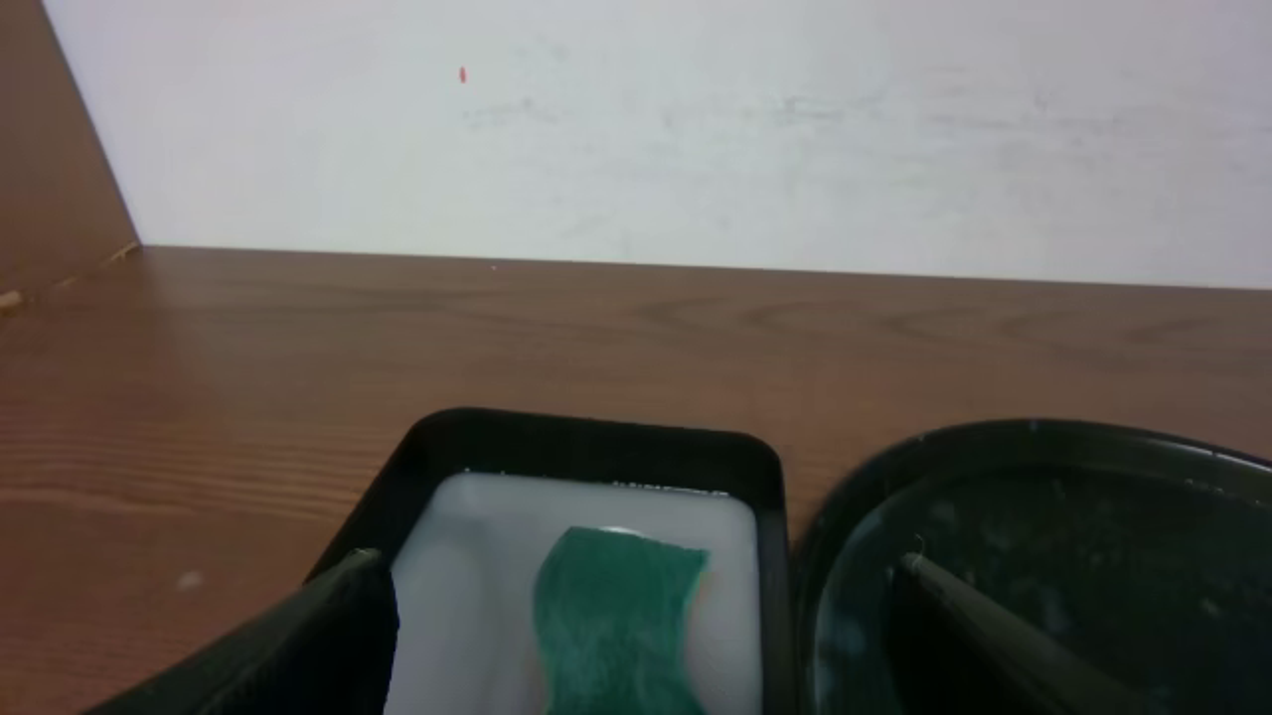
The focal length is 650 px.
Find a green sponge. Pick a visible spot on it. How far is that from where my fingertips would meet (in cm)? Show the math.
Where the fingertips would meet: at (634, 586), depth ≈ 9.5 cm
Green sponge: at (617, 584), depth ≈ 25.3 cm
Ahead = object depth - fingertip depth = 25.3 - 9.5 = 15.8 cm
Right of the fingertips ≈ -0.8 cm
Down from the fingertips ≈ 5.5 cm
Distance = sqrt(ahead^2 + right^2 + down^2) = sqrt(15.8^2 + (-0.8)^2 + 5.5^2) = 16.7 cm
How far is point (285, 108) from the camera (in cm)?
55.3
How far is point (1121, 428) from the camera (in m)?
0.37
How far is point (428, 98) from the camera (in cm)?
54.1
